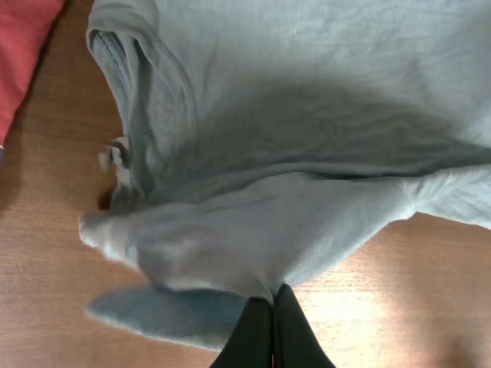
Q: How far forward until the jaws are level with the pale grey-blue t-shirt at (x=357, y=122)?
[A] 57.3 cm
[B] 27.6 cm
[C] 13.3 cm
A: [B] 27.6 cm
Q: For the pale grey-blue t-shirt at (x=357, y=122), what's the left/right correction for the gripper?
[A] 8.7 cm to the right
[B] 8.7 cm to the left
A: [A] 8.7 cm to the right
